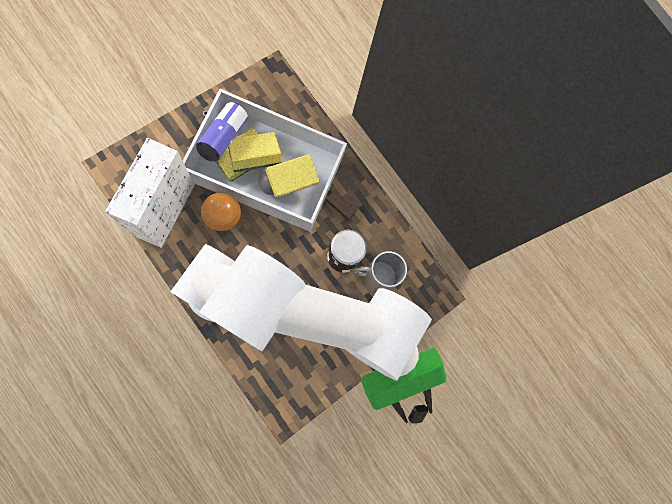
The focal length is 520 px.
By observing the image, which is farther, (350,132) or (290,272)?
(350,132)

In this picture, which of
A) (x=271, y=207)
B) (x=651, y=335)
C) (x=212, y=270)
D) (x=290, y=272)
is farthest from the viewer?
(x=651, y=335)

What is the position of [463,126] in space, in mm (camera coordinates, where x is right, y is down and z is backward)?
(354, -348, -1435)

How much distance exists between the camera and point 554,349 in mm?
1960

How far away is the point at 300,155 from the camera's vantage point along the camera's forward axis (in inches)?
48.00

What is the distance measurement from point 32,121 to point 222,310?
66.21 inches

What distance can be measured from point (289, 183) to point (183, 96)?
1.12 metres

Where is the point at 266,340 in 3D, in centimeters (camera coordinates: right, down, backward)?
(-9.1, 11.6, -69.3)

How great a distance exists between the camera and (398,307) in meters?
0.77

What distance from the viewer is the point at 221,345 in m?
1.12

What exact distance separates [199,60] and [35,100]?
60.0 centimetres

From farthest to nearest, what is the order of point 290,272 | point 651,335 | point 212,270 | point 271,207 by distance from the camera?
point 651,335
point 271,207
point 212,270
point 290,272

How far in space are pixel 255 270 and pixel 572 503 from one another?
1758 mm

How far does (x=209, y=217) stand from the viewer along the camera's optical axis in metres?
1.11

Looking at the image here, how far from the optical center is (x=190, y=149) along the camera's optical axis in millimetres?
1122

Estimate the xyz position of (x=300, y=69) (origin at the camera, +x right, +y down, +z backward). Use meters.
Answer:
(-0.140, -0.725, -2.088)

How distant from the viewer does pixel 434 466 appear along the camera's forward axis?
6.015 feet

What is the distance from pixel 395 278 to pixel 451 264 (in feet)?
2.85

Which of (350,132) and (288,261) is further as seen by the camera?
(350,132)

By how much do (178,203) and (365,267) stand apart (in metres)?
0.42

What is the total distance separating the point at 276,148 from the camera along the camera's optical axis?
3.724ft

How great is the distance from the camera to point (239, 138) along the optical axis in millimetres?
1148
